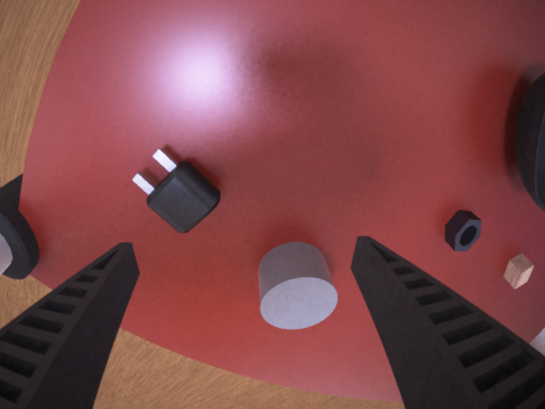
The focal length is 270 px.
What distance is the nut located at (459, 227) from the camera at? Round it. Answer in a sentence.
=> It's 20 centimeters away.
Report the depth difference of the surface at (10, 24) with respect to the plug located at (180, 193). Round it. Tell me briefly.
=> 50 centimeters more distance.
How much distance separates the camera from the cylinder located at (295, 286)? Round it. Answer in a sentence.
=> It's roughly 17 centimeters from the lens.
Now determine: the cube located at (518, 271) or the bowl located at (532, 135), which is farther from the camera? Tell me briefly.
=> The cube.
